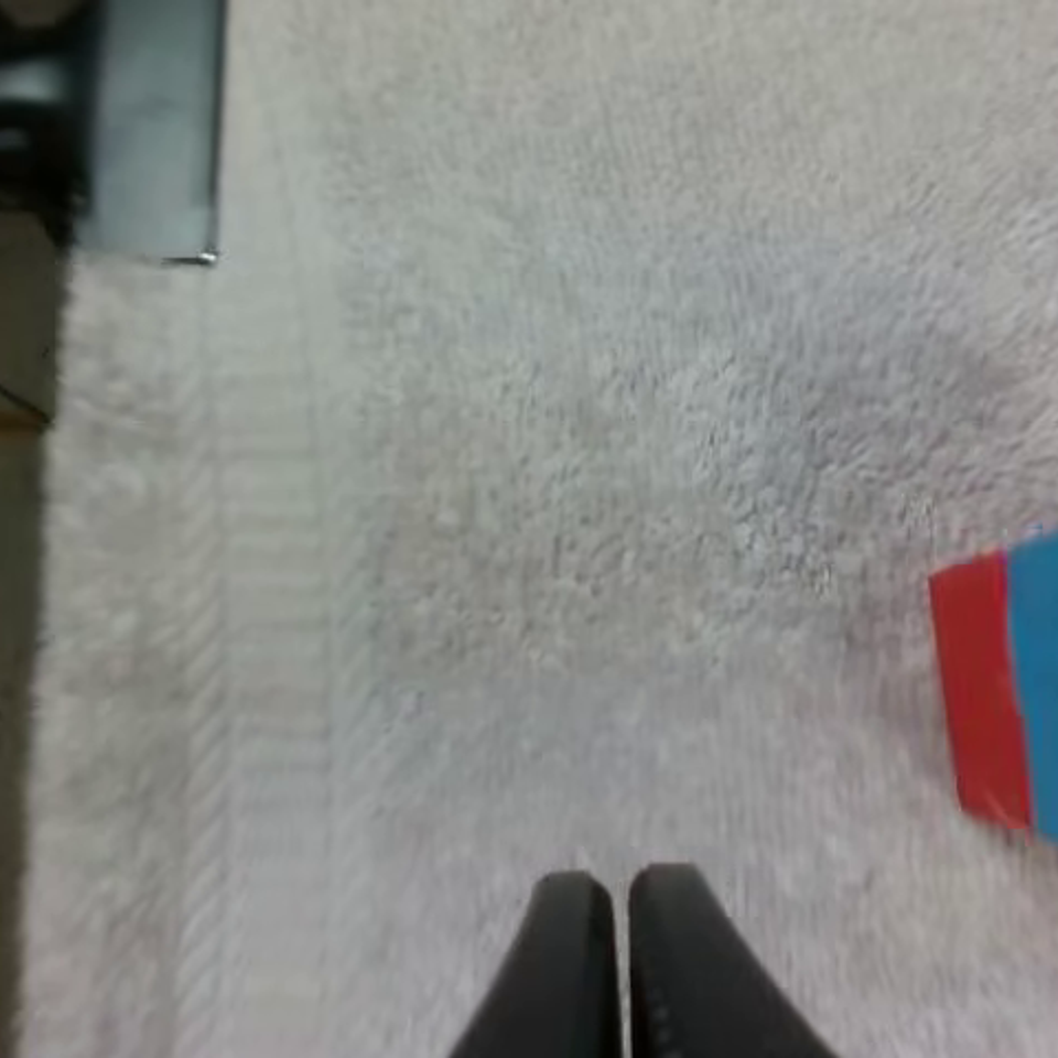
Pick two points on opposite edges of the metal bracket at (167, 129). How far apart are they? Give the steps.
True span ≈ 2.2 cm
Edges: (93, 126), (216, 131)
Span in pixels = √((216 - 93)² + (131 - 126)²) = 123 px
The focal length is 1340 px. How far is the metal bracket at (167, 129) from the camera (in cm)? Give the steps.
Distance from the camera = focal length × true span / span in pixels = 1340 × 2.2 / 123 = 24.0 cm
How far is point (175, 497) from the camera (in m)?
0.234
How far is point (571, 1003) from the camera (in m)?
0.072
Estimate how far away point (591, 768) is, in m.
0.224
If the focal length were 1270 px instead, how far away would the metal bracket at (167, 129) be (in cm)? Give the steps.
Distance from the camera = focal length × true span / span in pixels = 1270 × 2.2 / 123 = 22.7 cm
